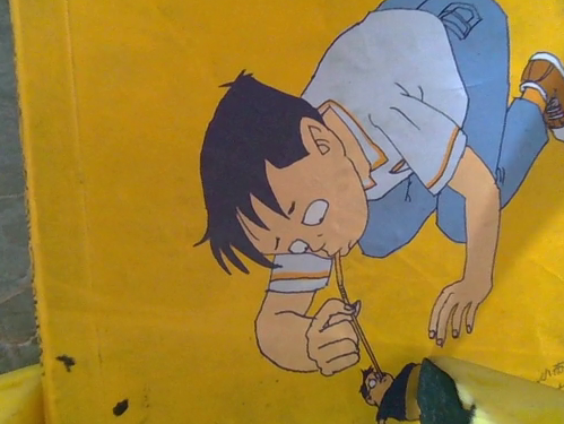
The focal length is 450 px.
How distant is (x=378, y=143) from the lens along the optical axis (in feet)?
0.316

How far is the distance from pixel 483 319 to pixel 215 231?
0.227ft

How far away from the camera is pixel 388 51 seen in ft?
0.318

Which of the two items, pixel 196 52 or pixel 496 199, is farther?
pixel 496 199

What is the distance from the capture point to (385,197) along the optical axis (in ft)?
0.320

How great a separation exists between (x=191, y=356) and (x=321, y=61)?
64 millimetres

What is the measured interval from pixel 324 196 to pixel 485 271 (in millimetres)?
46

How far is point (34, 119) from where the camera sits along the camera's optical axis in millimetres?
72

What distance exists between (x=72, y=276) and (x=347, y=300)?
0.054 m

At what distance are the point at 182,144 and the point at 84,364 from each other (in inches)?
1.67

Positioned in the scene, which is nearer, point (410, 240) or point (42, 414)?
point (42, 414)

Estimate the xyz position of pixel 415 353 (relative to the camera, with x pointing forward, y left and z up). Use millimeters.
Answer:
(102, -30, -32)

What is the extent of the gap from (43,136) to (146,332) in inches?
1.52

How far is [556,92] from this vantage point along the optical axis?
4.49 inches

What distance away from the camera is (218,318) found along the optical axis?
0.084 meters

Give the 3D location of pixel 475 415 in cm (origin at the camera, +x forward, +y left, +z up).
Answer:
(7.8, -3.3, -3.5)

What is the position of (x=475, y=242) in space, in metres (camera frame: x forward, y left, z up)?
(0.107, -0.045, -0.007)

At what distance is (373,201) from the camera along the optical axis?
0.096m

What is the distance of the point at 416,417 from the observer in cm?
10.2

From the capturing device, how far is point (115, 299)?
0.251 feet
